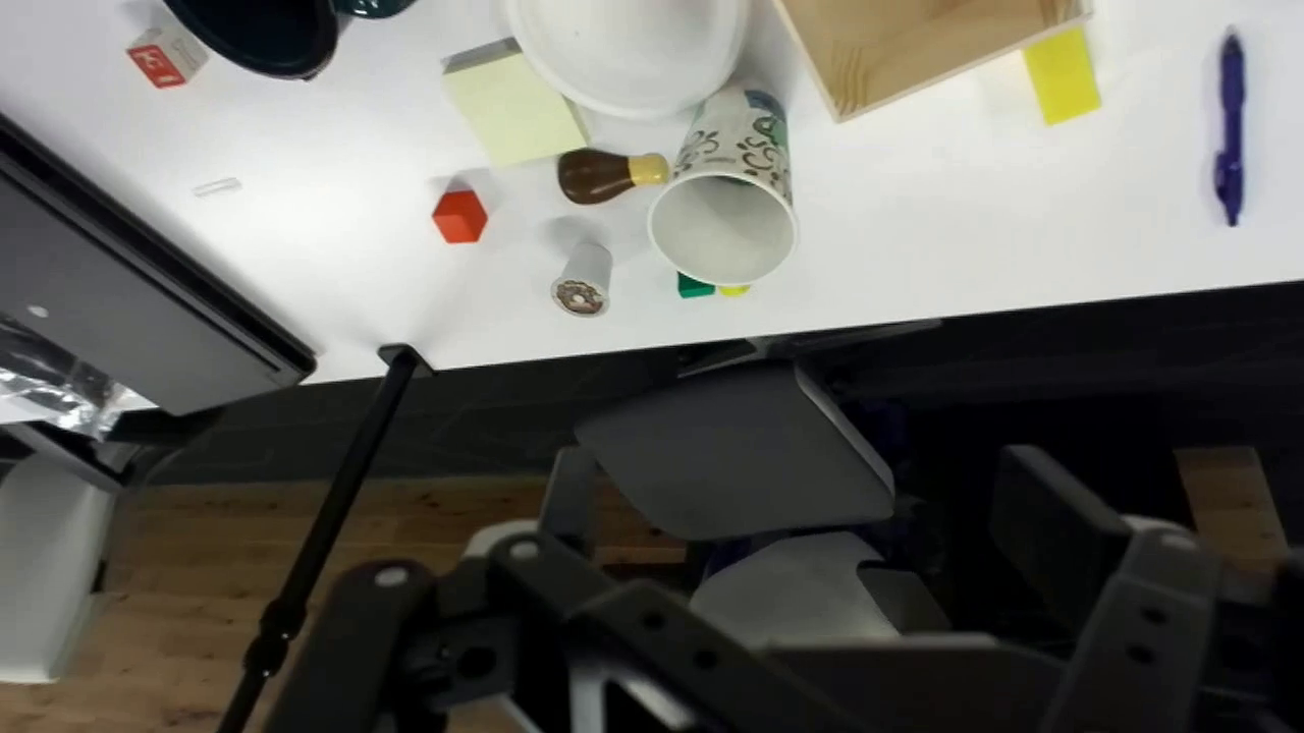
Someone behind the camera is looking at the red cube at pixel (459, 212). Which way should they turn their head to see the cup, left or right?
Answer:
right
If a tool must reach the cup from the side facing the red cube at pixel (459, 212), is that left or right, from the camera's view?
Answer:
left
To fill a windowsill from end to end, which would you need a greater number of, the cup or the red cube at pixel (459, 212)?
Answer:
the red cube
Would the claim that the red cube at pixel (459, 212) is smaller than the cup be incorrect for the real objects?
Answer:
no
